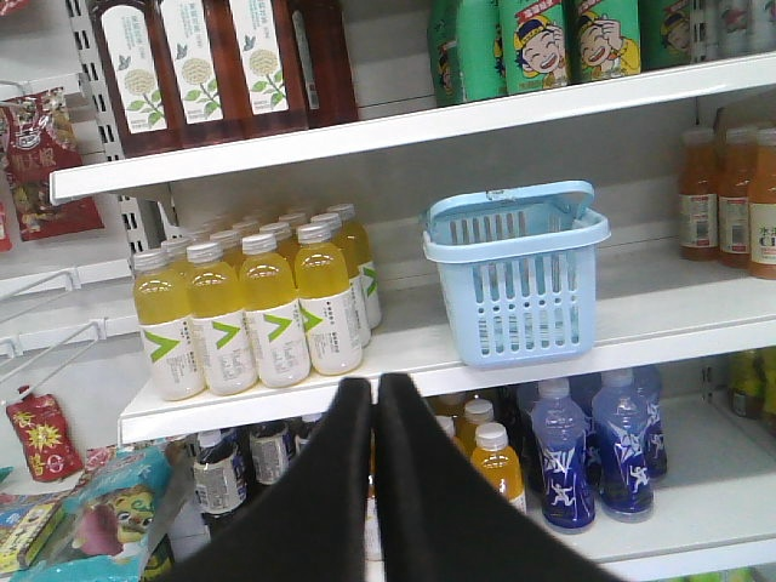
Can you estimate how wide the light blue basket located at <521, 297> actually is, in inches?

Looks like 6.5 inches.

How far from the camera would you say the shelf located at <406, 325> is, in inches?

Its depth is about 34.1 inches.

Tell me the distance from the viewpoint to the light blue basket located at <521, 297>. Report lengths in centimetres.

About 65.0 centimetres from the camera.

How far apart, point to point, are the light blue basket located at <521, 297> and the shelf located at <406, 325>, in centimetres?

The distance is about 24.9 centimetres.

